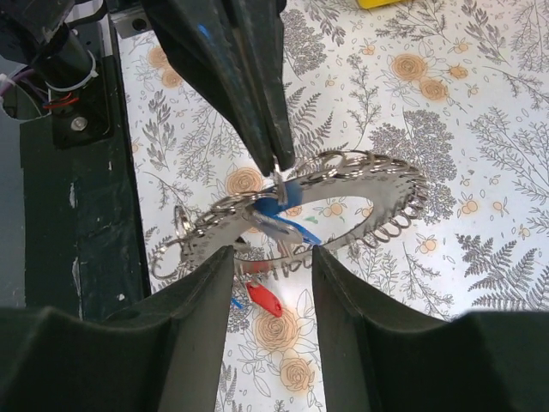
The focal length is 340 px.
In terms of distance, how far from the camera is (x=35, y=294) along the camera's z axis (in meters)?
0.332

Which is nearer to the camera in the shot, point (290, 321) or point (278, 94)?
point (278, 94)

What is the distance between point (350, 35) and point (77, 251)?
1.313ft

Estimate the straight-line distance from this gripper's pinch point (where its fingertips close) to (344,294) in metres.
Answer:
0.063

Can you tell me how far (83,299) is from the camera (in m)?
0.328

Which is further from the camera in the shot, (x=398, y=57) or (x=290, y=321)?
(x=398, y=57)

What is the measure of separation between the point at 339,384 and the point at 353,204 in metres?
0.266

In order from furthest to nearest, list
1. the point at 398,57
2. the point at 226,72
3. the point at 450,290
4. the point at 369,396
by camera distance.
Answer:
1. the point at 398,57
2. the point at 450,290
3. the point at 226,72
4. the point at 369,396

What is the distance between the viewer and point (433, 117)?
1.201ft

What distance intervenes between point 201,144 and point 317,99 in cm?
14.2

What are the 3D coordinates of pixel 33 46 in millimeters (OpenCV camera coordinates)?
(-237, -160, 328)

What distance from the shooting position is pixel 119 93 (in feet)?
1.362

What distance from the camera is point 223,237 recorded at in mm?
167

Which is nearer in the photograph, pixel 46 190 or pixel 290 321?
pixel 290 321

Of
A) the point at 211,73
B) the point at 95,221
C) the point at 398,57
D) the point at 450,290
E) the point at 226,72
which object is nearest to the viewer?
the point at 226,72

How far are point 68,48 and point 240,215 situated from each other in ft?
1.160

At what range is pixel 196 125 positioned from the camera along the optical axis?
0.387 m

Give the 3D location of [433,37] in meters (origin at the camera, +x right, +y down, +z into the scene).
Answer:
(0.192, -0.209, 0.404)

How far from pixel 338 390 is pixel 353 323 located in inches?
1.12

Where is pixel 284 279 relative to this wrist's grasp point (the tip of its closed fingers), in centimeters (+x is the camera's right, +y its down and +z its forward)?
(1.0, 4.7, 16.9)

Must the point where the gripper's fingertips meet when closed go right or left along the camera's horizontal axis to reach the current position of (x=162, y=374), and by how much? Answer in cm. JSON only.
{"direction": "left", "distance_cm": 1.8}

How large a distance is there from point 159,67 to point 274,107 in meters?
0.372

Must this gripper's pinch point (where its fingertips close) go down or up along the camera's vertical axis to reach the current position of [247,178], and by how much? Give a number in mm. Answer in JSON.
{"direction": "up", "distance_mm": 53}

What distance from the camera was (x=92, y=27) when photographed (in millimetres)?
447

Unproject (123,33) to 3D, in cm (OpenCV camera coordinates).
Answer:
(-6.8, -7.9, 15.0)

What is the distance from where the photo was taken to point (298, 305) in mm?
309

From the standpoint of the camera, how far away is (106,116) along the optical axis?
39.6 cm
